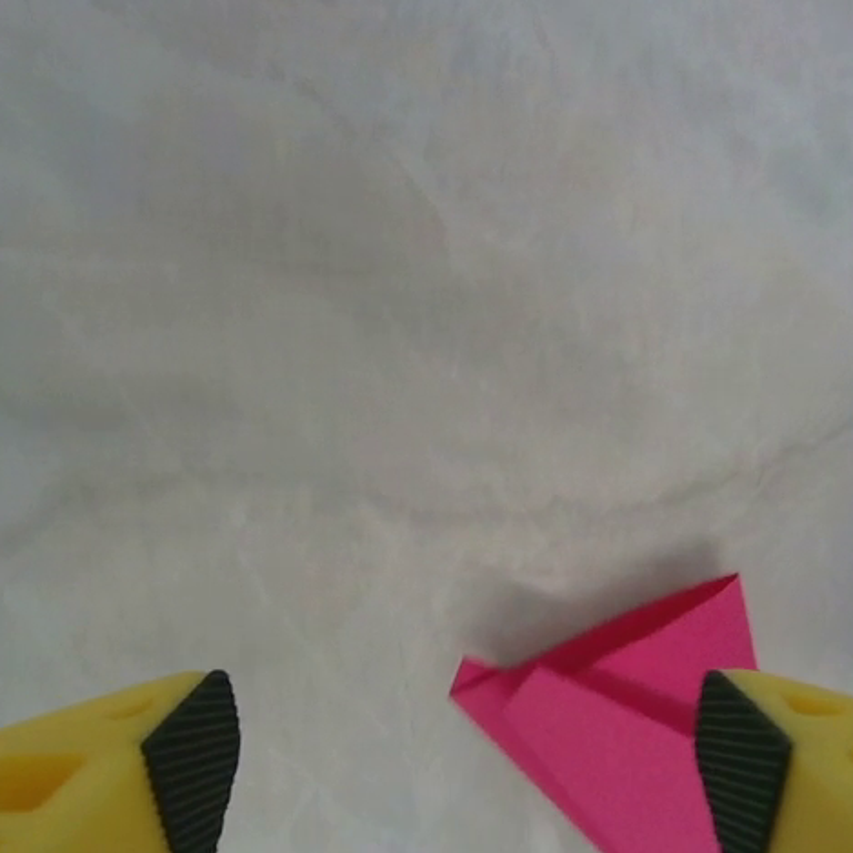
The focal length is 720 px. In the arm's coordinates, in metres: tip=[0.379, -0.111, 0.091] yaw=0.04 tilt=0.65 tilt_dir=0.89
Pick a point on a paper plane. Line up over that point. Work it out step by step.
Paper plane: pixel (592, 717)
Spot straight below the gripper: (317, 605)
Offset right in the picture ≈ 0.062 m
Offset up in the picture ≈ -0.029 m
Picture right, in the arm's axes = (cos(yaw), sin(yaw)) = (cos(0.04), sin(0.04)) = (0.999, 0.040)
Picture up, in the arm's axes = (-sin(yaw), cos(yaw)) = (-0.040, 0.999)
Move = offset right × picture right + offset up × picture up = 0.062 × (0.999, 0.040) + (-0.029) × (-0.040, 0.999) = (0.063, -0.026) m
New position = tip + move = (0.379, -0.111) + (0.063, -0.026) = (0.442, -0.137) m
Length of the move = √(0.063² + (-0.026)²) = 0.068 m
Already lined up (within 0.02 m)? 0.068 ≥ 0.02, so no
